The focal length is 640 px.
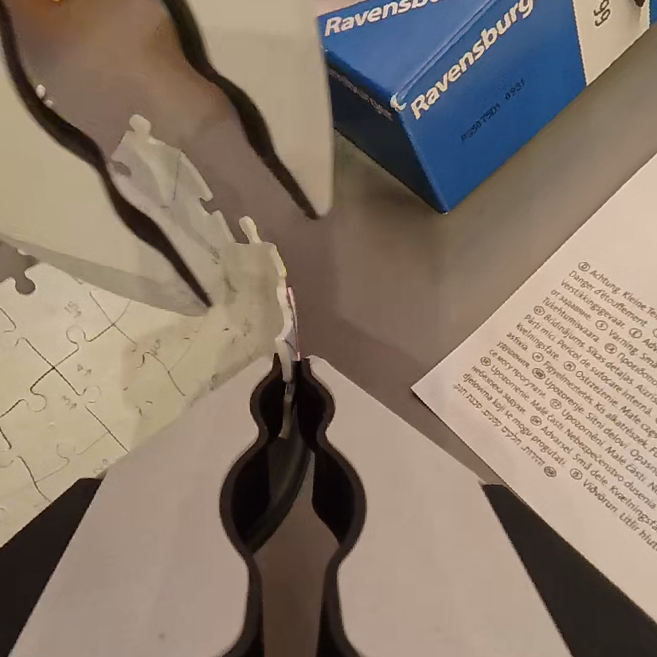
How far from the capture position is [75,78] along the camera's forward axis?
322mm

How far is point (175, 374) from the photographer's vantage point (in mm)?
192

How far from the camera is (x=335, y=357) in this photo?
0.20 metres

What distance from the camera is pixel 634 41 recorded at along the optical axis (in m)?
0.20

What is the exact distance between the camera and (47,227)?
0.404ft

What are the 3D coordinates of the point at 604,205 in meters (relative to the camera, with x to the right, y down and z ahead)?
(0.072, -0.030, 0.181)

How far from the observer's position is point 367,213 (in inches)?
8.41

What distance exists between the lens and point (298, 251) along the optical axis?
0.718ft

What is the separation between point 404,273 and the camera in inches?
7.81

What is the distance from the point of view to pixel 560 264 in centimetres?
17.9
